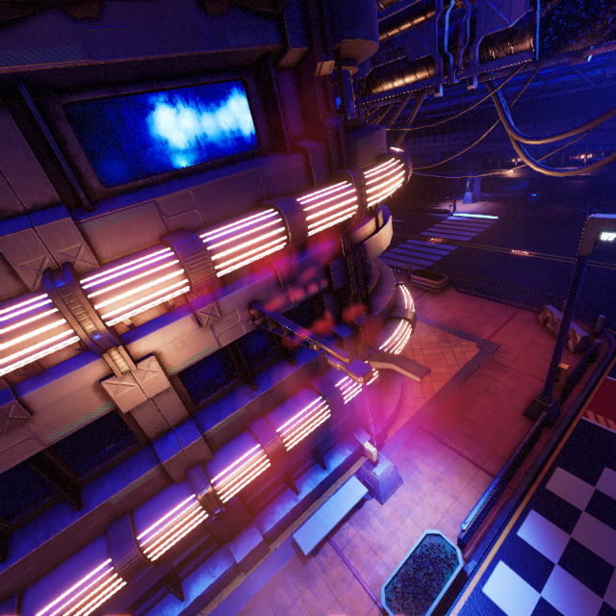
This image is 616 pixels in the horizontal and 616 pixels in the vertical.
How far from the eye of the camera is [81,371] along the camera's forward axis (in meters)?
4.88

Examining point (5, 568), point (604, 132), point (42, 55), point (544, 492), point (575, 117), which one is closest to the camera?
point (42, 55)

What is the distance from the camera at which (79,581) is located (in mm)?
5309

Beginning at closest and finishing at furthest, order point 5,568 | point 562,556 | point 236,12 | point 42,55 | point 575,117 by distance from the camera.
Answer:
point 42,55 < point 236,12 < point 5,568 < point 562,556 < point 575,117

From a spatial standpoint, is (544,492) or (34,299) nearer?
(34,299)

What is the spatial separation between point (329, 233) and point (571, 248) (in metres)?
22.4

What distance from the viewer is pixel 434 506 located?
9344mm

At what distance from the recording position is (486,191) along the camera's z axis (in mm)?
31688

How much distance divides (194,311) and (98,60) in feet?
12.1

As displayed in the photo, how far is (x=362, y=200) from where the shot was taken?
6.36 metres

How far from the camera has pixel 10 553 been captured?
5.26m

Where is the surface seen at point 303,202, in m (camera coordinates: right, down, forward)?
(-0.08, -1.89, 5.53)

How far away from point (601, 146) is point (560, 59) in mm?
22463

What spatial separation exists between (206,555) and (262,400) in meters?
5.19

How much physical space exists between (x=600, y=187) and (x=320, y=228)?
31321mm

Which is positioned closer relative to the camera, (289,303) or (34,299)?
(34,299)

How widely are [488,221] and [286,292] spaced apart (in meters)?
27.6

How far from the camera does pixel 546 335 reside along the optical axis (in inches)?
564

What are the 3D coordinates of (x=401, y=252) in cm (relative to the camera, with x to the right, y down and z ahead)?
(788, -465, 2586)

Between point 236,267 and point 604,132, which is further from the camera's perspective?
point 604,132

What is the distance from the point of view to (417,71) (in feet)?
34.3

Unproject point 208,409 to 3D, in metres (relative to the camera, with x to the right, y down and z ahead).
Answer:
(-2.29, 2.34, 7.09)

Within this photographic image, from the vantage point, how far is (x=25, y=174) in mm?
4152
